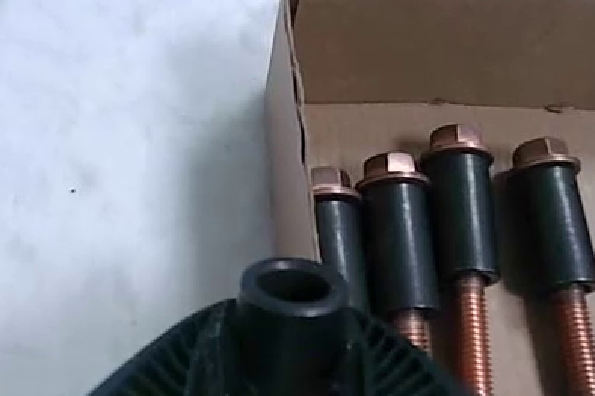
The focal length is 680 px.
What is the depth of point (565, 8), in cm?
18.3
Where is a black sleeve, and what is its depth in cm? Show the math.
Position in the image: (280, 372)
Edge pixels: (226, 351), (334, 383)
Apparent span = √((334 - 226)² + (383 - 351)²) = 113 px
Actual span ≈ 2.1 cm
Depth = focal length × actual span / apparent span = 680 × 2.1 / 113 = 12.6 cm
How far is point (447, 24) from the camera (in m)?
0.185
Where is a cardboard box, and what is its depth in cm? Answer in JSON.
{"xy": [503, 38], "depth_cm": 19.2}
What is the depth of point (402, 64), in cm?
20.0
